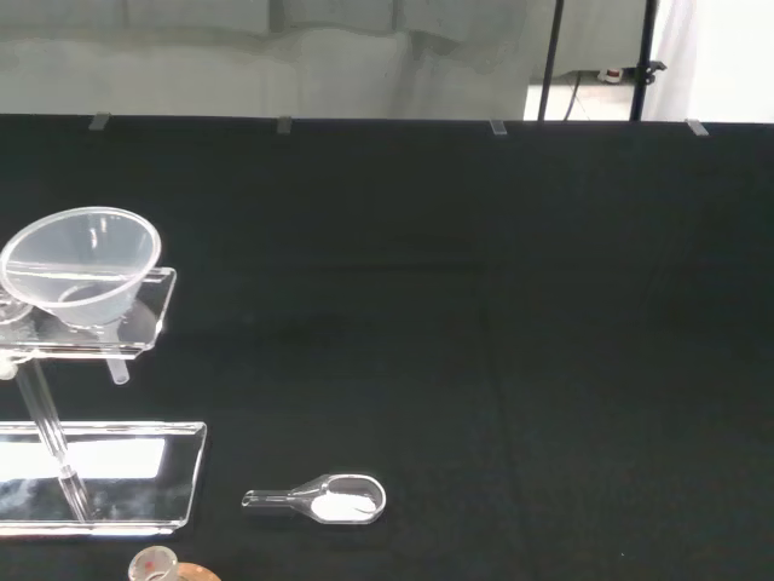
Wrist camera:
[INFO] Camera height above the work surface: 48.8 cm.
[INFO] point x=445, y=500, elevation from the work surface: 0.0 cm.
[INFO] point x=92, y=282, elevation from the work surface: 18.3 cm.
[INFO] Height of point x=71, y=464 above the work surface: 1.5 cm.
